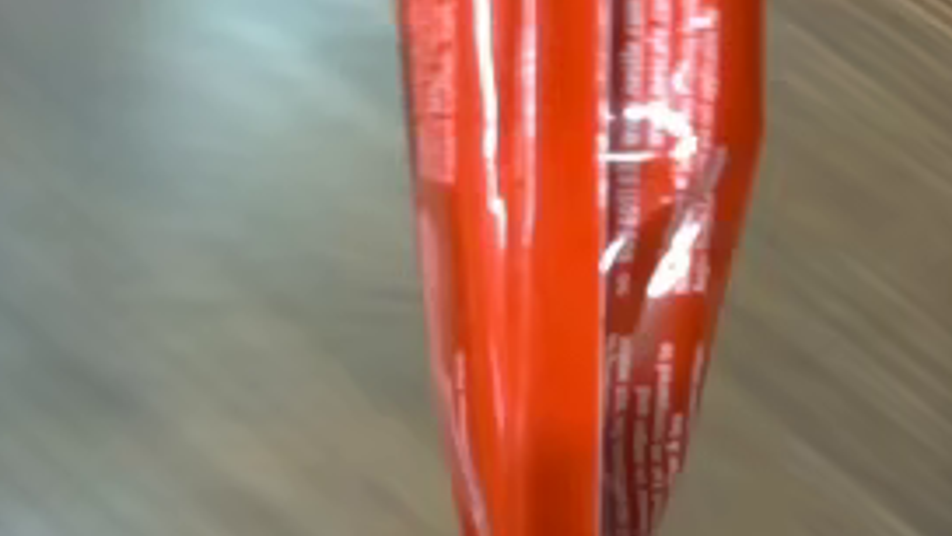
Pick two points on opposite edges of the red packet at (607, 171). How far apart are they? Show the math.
True span ≈ 2.4 cm
Endpoints: (414, 171), (750, 171)
Apparent span = 750 − 414 = 336 px
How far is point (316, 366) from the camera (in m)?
0.231
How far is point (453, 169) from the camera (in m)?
0.079
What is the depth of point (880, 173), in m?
0.222
